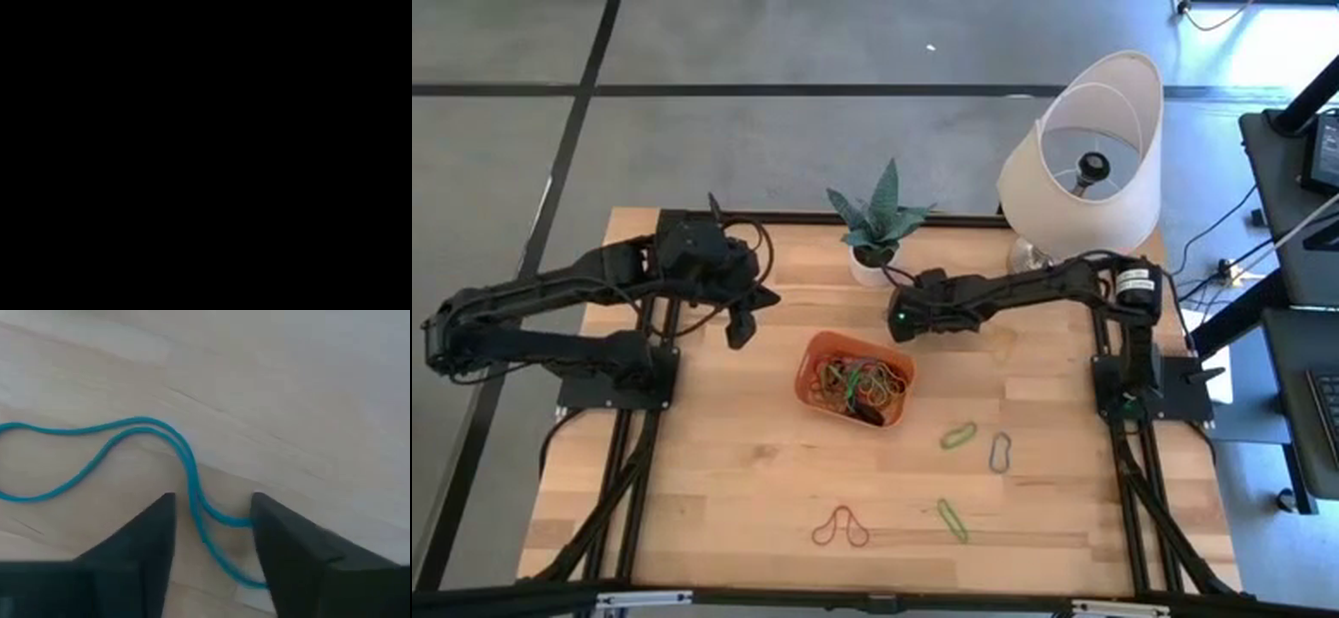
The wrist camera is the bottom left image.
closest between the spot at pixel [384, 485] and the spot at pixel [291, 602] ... The spot at pixel [291, 602]
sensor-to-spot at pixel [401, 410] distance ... 10.6cm
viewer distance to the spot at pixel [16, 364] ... 9.2cm
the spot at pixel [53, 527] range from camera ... 9.0cm
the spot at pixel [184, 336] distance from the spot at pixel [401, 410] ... 8.3cm
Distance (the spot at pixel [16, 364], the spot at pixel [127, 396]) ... 4.0cm
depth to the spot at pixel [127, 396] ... 9.5cm
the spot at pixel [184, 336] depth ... 9.8cm
